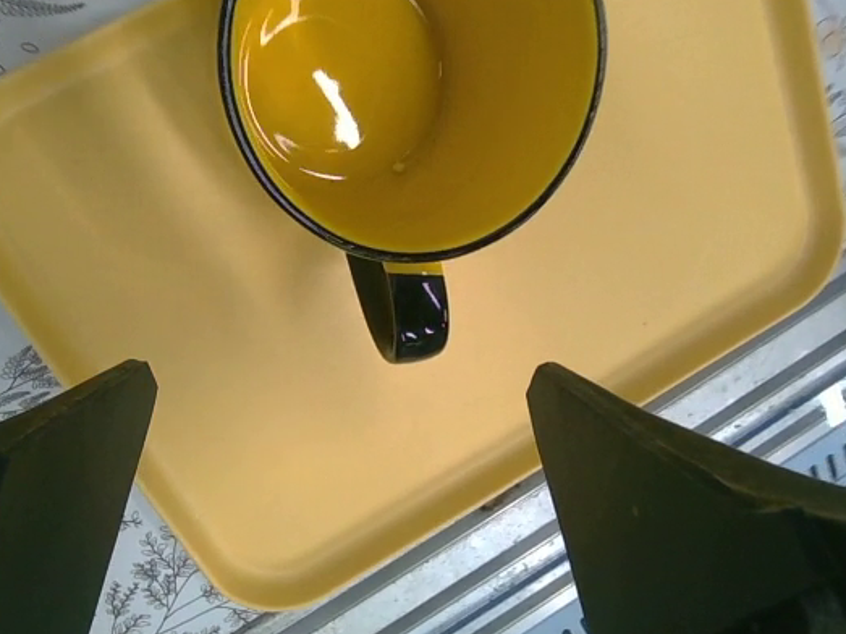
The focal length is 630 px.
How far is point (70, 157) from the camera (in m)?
0.200
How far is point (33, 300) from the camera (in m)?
0.207
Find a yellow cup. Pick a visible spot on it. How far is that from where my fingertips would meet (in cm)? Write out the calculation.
Where the fingertips would meet: at (339, 374), depth ≈ 14.9 cm
Yellow cup: at (413, 42), depth ≈ 21.0 cm
Forward = object depth − fingertip depth = 21.0 − 14.9 = 6.1 cm
Right of the fingertips ≈ 2.3 cm
Down from the fingertips ≈ -10.3 cm
Distance = √(forward² + right² + down²) = √(6.1² + 2.3² + (-10.3)²) = 12.2 cm
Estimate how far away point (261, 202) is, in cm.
21.8
